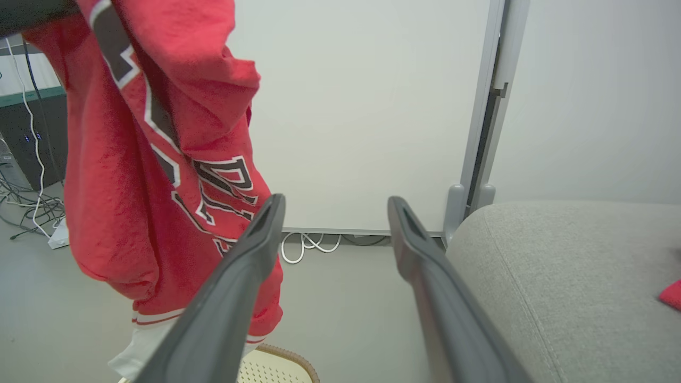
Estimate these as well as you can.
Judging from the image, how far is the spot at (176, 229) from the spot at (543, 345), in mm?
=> 320 mm
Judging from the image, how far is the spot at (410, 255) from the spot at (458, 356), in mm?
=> 30 mm
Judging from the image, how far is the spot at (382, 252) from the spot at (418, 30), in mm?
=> 618 mm
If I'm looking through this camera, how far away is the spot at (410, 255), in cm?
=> 7.9 cm
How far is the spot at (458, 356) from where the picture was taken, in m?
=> 0.053 m
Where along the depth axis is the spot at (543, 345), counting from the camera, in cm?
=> 22.8 cm
